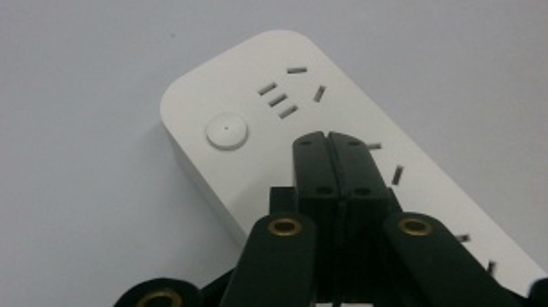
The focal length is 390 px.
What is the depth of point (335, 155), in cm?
10.0
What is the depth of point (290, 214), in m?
0.079
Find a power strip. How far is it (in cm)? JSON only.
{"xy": [270, 92], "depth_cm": 14.5}
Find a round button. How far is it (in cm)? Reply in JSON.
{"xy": [227, 126], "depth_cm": 13.6}
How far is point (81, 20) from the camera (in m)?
0.198
